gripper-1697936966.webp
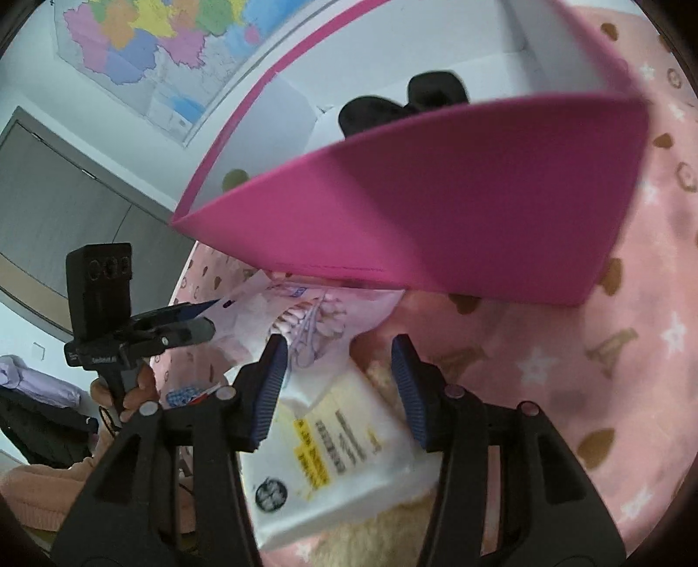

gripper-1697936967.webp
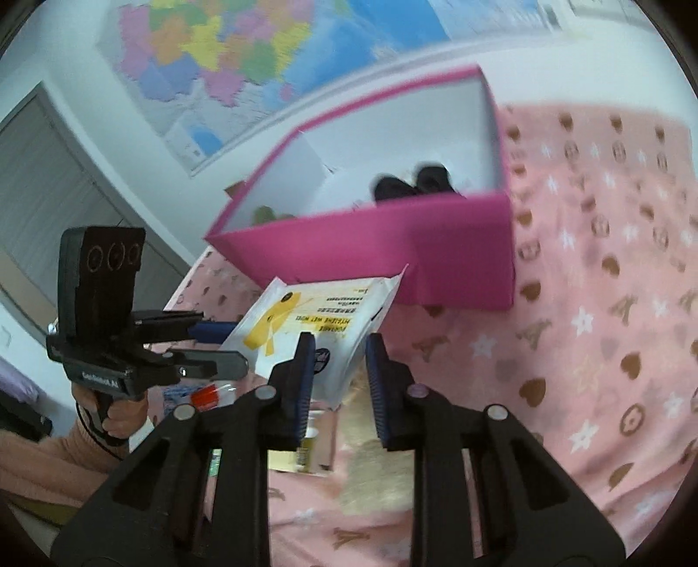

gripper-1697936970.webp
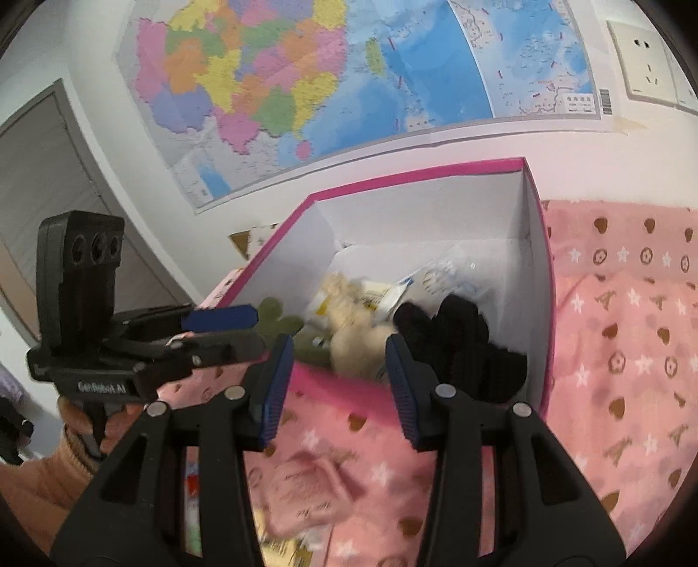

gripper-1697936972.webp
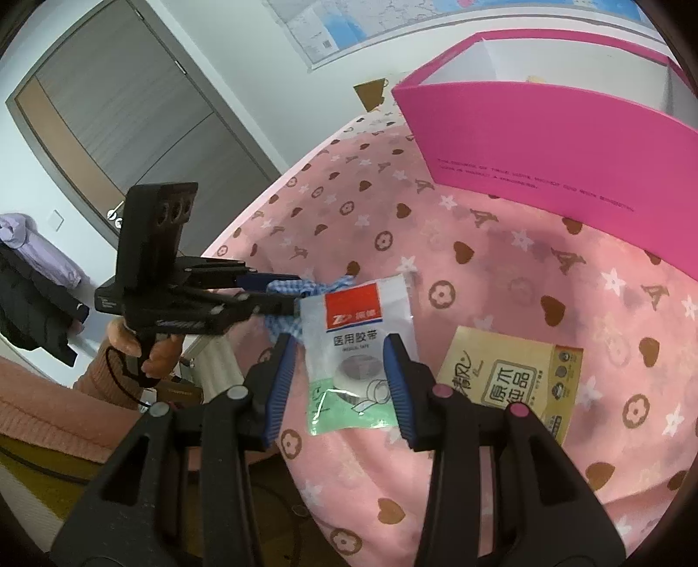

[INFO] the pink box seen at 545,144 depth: 115 mm
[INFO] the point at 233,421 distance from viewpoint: 63 mm
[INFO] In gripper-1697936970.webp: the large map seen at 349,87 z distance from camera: 271 mm
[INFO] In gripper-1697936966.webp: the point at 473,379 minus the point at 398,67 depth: -117 mm
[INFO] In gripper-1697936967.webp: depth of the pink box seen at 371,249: 167 mm
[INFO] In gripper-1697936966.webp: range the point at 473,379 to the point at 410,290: 61 mm
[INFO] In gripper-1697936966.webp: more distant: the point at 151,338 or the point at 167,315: the point at 167,315
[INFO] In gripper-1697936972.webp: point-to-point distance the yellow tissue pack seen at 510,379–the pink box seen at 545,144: 138 mm
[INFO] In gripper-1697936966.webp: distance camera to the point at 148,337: 154 mm
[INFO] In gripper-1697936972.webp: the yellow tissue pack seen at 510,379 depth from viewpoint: 94 mm
